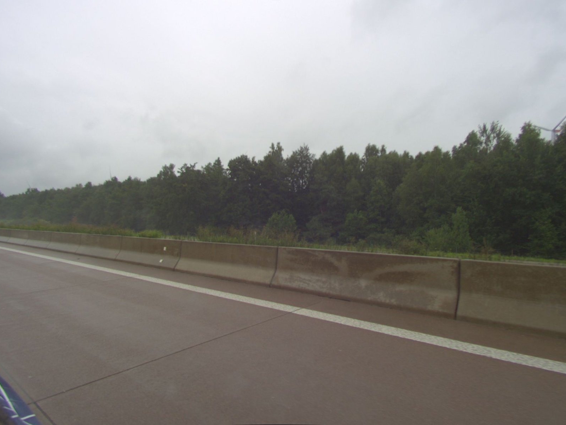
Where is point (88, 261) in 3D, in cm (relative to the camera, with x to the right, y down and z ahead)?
(-681, 166, 1226)

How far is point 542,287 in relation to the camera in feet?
14.7

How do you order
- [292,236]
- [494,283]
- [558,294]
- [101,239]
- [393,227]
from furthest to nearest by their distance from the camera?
[393,227]
[101,239]
[292,236]
[494,283]
[558,294]

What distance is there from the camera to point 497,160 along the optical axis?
4932cm

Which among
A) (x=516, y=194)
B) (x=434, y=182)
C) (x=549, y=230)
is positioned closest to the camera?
(x=549, y=230)

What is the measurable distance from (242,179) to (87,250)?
61062mm

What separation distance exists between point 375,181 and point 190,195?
39295 mm

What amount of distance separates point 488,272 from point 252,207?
231 feet

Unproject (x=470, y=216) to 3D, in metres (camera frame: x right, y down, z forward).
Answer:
(25.33, 0.60, 48.07)

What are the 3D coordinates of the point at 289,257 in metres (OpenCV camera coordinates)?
(0.12, 0.88, 7.12)

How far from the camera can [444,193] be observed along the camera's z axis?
52611mm

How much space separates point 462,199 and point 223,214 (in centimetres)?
4687

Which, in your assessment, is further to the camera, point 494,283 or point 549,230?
point 549,230

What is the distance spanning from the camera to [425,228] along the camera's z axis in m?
55.4

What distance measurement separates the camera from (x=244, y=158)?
77.3m

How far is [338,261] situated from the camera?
6369 millimetres

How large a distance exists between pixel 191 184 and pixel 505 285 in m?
78.5

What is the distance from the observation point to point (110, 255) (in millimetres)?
12019

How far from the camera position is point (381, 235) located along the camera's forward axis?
214ft

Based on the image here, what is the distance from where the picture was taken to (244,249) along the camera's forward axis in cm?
802

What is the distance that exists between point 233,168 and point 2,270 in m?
66.3

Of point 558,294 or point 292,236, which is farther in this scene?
point 292,236

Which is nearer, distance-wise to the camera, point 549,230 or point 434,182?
point 549,230
